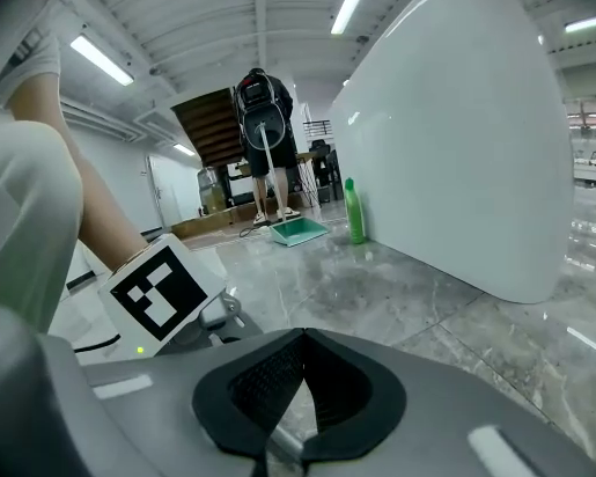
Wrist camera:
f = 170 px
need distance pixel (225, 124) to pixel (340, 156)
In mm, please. 4214
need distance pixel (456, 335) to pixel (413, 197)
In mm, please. 312
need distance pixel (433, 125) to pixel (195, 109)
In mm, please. 4479
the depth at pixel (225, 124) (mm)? 3622
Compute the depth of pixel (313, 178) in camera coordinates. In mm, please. 2909
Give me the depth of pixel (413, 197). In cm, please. 36.6
